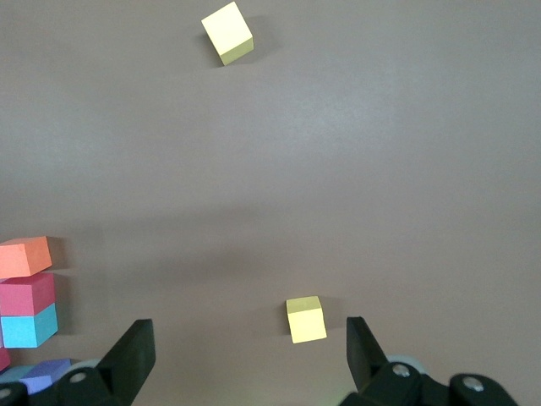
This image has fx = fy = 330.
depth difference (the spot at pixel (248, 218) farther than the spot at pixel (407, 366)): 51.1 centimetres.
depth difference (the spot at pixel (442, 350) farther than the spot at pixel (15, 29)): 8.7 centimetres.
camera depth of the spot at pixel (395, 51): 57.5 centimetres.
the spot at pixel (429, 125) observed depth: 59.3 centimetres.
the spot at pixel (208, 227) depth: 62.1 centimetres.
